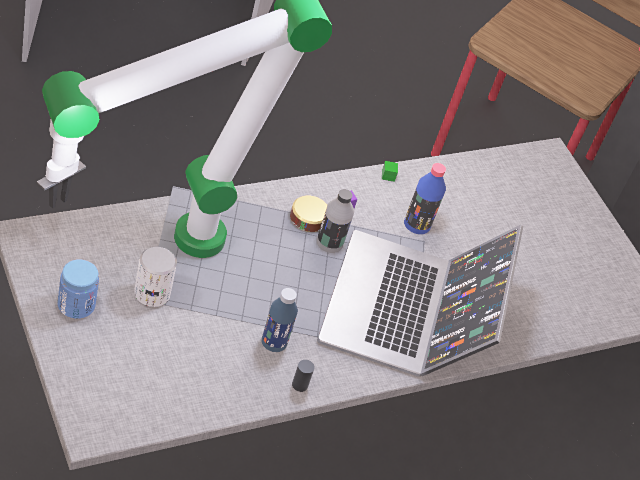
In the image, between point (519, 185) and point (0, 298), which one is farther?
point (0, 298)

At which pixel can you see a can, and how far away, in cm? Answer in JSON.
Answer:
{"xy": [308, 213], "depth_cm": 300.2}

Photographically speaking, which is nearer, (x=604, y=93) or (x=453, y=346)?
(x=453, y=346)

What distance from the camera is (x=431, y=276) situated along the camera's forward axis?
2985 mm

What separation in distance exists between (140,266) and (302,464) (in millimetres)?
940

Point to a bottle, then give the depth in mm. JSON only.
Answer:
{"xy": [280, 321], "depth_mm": 2702}

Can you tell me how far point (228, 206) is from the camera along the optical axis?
2808mm

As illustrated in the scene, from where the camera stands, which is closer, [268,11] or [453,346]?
[453,346]

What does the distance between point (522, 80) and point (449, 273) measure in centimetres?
113.0

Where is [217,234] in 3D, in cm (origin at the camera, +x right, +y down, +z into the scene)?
(-21.7, -1.2, 290.5)

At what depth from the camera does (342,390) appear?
274.6 cm

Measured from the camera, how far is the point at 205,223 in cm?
284.7

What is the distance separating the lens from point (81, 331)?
270.8cm

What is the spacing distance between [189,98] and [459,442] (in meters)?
1.403

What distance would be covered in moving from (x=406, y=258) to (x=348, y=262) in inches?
5.35

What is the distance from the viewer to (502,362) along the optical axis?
2883 millimetres

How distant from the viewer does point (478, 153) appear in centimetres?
330.6

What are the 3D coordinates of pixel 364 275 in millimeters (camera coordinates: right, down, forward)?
(96, 76, 2947)

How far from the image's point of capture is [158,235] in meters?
2.917
